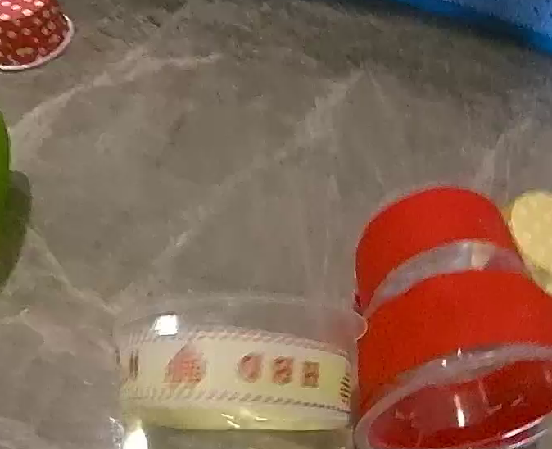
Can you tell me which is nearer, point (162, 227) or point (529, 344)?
point (529, 344)

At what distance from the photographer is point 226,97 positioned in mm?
283

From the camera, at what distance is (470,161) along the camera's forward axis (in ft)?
0.908

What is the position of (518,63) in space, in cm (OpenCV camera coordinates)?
(14.0, -9.7, 32.6)

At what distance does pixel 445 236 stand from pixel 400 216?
1.8 cm

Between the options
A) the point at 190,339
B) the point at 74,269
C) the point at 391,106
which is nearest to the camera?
the point at 190,339

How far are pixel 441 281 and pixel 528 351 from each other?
1.22 inches

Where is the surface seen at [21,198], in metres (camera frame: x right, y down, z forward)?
(-0.106, -0.013, 0.242)

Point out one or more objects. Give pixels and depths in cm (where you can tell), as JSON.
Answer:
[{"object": "red-banded clear cup", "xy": [460, 351]}, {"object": "grey marble table", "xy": [231, 146], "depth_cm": 26.6}]

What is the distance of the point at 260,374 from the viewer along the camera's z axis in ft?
0.454

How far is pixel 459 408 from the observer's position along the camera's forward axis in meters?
0.191

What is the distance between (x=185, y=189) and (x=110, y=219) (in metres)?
0.033

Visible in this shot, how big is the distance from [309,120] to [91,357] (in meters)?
0.144

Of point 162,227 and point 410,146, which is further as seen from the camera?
point 410,146

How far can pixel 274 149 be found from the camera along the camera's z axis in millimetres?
267

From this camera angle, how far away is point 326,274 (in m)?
0.235

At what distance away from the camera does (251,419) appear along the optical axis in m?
0.135

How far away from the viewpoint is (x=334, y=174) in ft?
0.860
